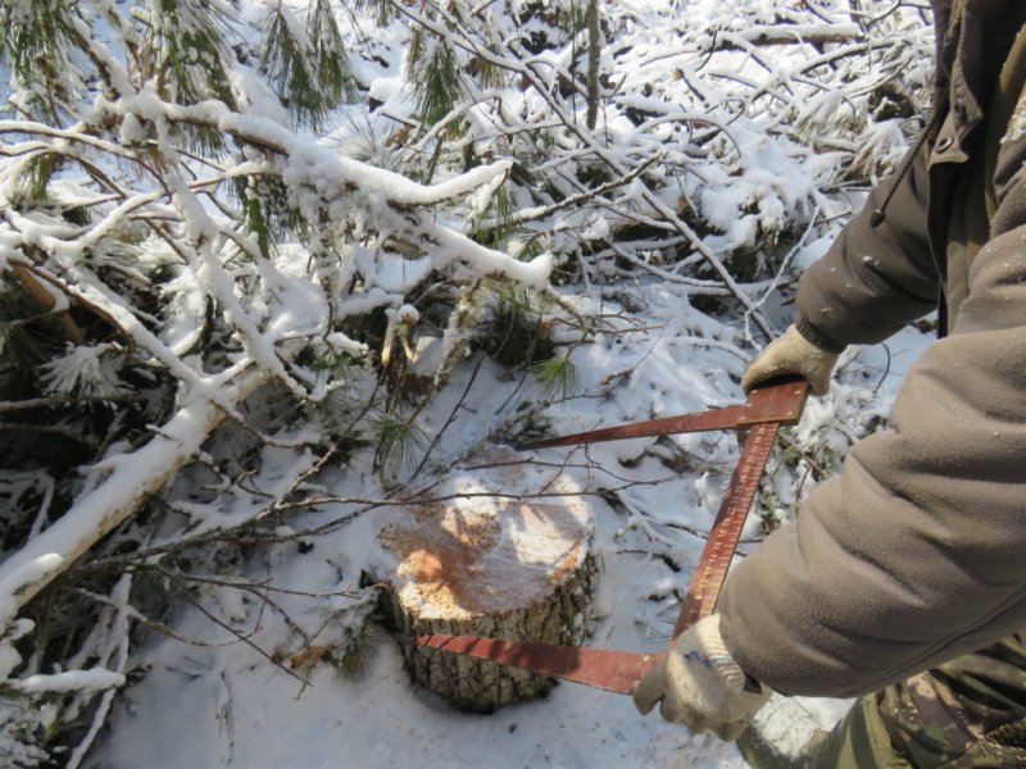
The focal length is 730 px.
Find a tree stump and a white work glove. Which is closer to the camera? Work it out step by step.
Tree stump: pixel (490, 576), depth ~ 115.1 cm
White work glove: pixel (702, 685), depth ~ 74.7 cm
Compare the depths: 74.7 < 115.1
Answer: white work glove
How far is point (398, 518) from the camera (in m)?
1.234
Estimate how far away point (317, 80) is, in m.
1.282
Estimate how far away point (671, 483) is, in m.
1.521
